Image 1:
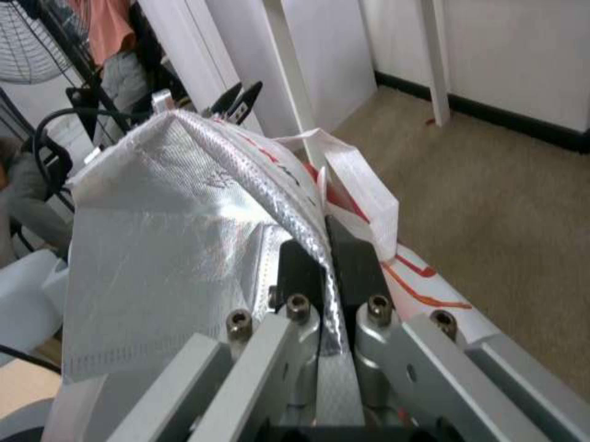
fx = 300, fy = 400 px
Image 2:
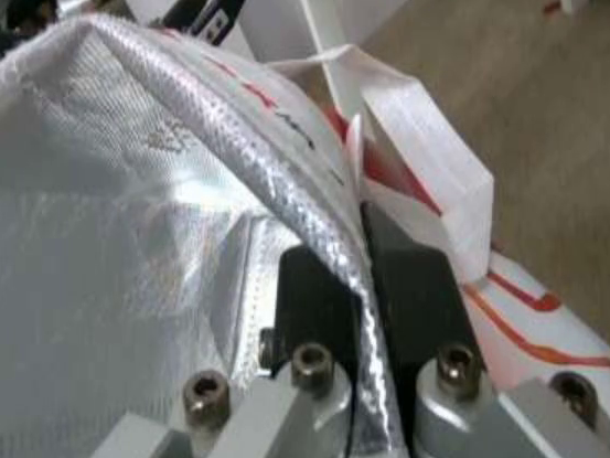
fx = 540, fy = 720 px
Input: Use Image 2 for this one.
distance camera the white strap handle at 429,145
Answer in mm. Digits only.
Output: 207
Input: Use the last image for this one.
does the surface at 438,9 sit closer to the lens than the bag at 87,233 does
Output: Nope
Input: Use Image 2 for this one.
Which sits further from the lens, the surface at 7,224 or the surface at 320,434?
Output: surface at 7,224
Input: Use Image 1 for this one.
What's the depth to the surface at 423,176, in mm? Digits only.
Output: 1037
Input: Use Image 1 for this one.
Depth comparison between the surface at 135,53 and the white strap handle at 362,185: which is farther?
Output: surface at 135,53
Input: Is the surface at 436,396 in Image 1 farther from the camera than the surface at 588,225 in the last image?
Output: Nope
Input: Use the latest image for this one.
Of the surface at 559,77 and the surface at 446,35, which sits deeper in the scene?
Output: surface at 446,35
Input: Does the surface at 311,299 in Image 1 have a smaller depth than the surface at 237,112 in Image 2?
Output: Yep
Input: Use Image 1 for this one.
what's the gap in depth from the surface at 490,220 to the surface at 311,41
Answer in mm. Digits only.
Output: 451
